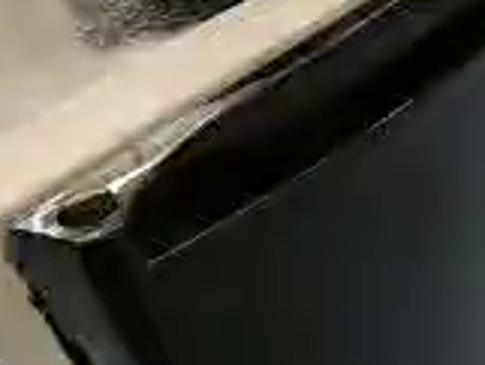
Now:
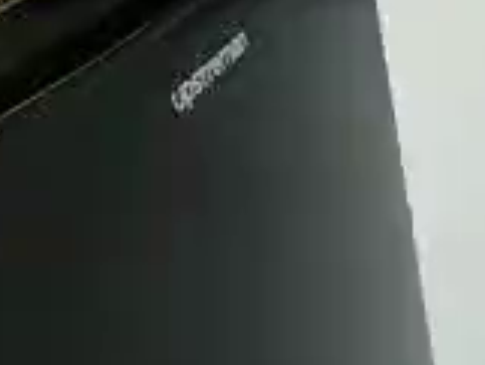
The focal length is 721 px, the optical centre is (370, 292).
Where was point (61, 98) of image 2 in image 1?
[443, 94]
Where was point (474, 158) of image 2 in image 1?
out of view
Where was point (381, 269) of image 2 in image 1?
out of view
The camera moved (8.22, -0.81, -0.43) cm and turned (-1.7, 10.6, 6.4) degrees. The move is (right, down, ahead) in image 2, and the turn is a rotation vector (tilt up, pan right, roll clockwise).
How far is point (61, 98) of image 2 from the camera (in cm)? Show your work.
In image 1: (443, 94)
Lens distortion: small
With the camera's turn undone = (443, 94) rotated by (1.7, -10.6, -6.4) degrees = (286, 71)
Shift in x = 286 - 61 = 225 px
Pixels from centre = 286 - 370 = -84 px
Depth = (focal length * move right - pixels from centre * move ahead) / shift = (721 * 8.22 - (-84) * (-0.43)) / 225 = (5926.62 - 36.12) / 225 = 5890.5 / 225 = 26.2 cm
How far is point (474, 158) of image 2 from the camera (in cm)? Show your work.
In image 1: out of view, so can't triangulate
Depth by eye: about 165.2 cm
